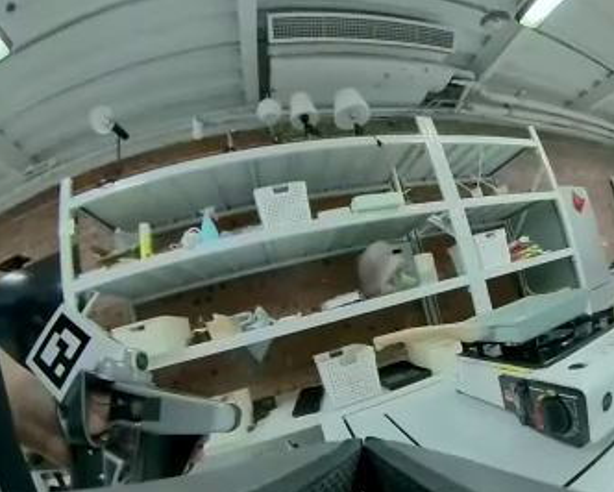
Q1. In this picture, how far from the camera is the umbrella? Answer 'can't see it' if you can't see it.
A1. can't see it

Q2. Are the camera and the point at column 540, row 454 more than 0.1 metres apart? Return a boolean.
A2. True

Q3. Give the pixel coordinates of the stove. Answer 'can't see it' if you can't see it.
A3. column 596, row 359

